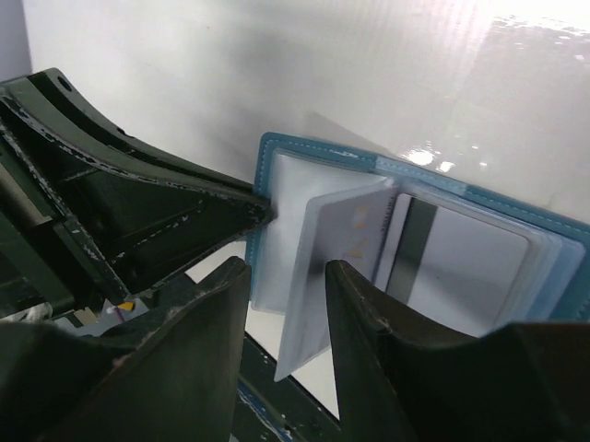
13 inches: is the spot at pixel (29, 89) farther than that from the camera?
no

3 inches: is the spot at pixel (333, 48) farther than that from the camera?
yes

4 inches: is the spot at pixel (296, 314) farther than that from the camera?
yes

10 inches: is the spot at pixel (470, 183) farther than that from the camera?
no

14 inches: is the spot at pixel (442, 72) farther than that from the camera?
no

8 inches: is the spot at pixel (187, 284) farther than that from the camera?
yes

